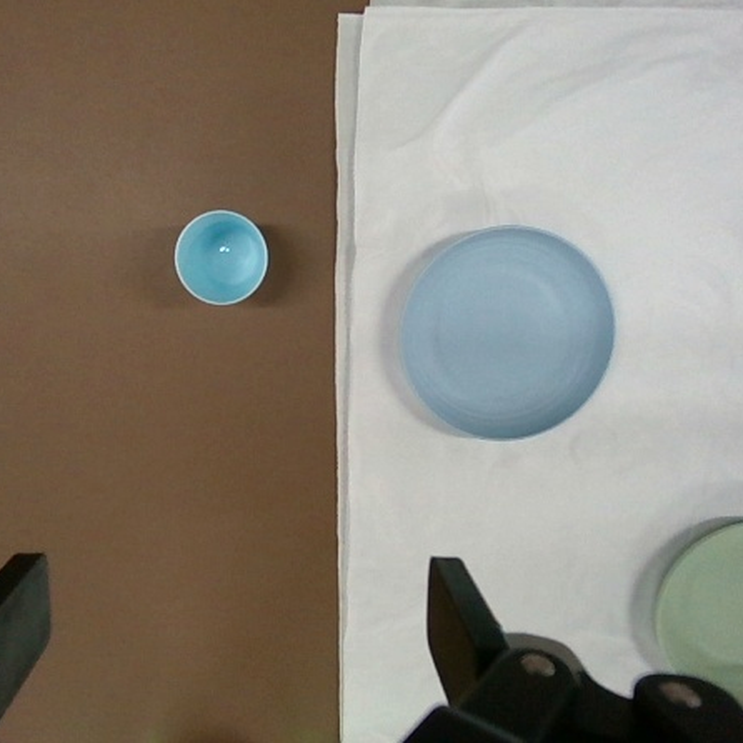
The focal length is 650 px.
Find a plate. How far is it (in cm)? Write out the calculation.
Location: (508, 317)
Edges: (400, 333), (613, 333)
Size in the image = 613 − 400 = 213 px
True size ≈ 19.6 cm
Depth = focal length × true size / size in the image = 650 × 19.6 / 213 = 59.8 cm
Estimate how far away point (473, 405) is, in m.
0.61
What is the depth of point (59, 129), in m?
0.59
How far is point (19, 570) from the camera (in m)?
0.14
